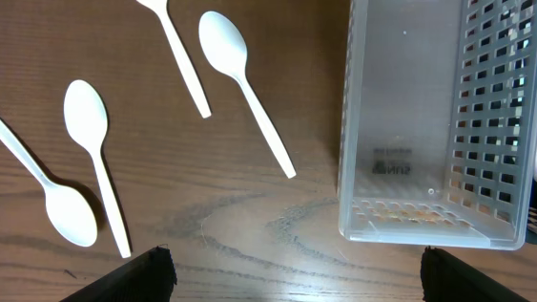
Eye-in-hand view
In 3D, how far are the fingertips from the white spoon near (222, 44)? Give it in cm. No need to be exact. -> 24
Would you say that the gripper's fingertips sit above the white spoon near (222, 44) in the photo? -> no
